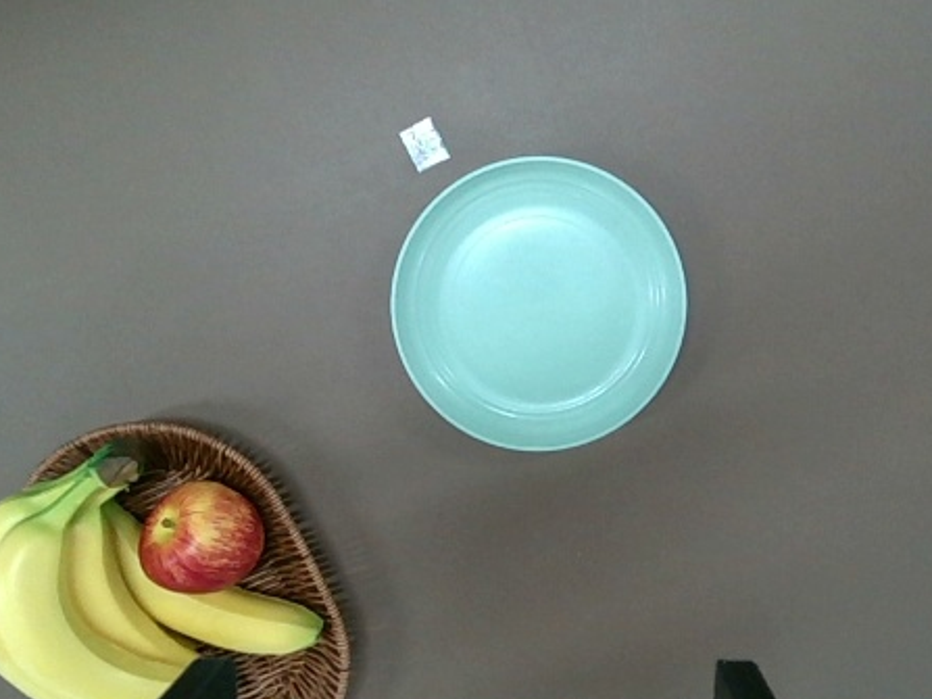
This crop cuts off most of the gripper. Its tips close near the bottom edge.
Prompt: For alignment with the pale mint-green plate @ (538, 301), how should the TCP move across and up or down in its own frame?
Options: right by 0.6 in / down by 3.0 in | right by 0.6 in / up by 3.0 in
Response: right by 0.6 in / up by 3.0 in

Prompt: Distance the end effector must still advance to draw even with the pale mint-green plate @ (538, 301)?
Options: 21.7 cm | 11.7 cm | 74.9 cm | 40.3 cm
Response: 40.3 cm

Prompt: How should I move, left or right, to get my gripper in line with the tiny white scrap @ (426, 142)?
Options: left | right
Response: left

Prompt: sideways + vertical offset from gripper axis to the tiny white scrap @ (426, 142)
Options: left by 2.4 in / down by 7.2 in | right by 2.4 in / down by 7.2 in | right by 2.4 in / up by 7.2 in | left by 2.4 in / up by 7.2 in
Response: left by 2.4 in / up by 7.2 in

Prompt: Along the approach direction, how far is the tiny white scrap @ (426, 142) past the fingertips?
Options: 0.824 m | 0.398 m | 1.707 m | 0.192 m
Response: 0.398 m

